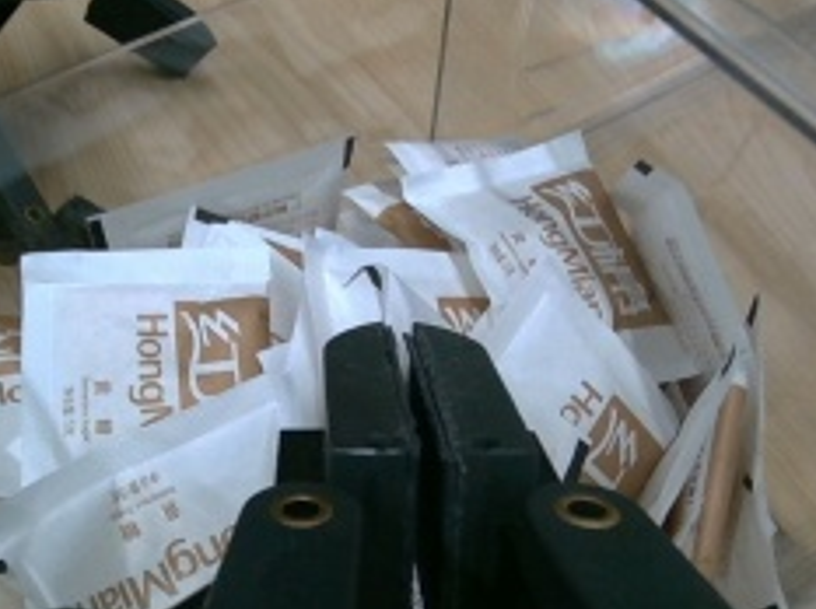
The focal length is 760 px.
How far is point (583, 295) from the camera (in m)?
0.16
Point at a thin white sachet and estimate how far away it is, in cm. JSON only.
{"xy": [586, 397], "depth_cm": 14.8}
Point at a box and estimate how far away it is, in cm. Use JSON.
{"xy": [541, 50], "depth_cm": 16.8}
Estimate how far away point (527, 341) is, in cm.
14.7
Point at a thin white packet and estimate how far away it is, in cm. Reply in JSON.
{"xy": [145, 316], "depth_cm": 15.2}
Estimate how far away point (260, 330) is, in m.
0.15
